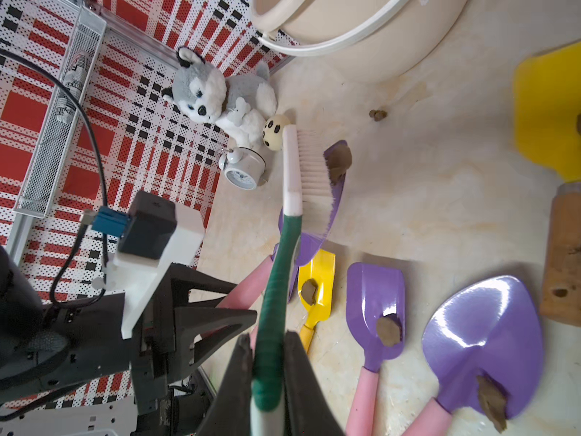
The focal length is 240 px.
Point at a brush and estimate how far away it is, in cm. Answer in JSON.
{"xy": [308, 198], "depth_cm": 13.8}
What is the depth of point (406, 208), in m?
0.275
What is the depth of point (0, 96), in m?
0.539
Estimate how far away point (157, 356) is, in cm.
18.0
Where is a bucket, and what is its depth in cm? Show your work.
Position in the image: (373, 38)
Edge pixels: (261, 41), (439, 41)
Apparent size = 439 - 261 = 178 px
Physical size ≈ 20.5 cm
Depth = focal length * physical size / apparent size = 240 * 20.5 / 178 = 27.6 cm
